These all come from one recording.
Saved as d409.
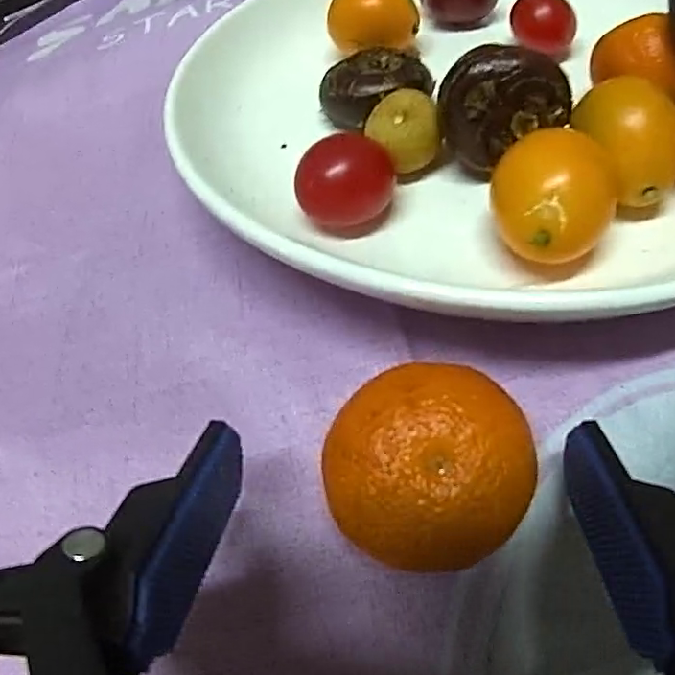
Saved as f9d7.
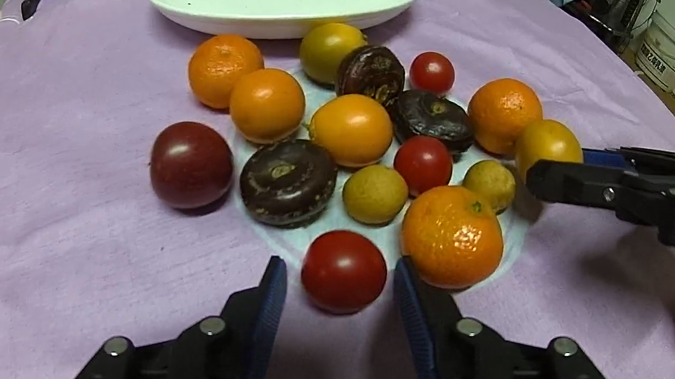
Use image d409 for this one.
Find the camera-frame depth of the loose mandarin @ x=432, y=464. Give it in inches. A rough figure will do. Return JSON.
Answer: {"estimate_in": 4}
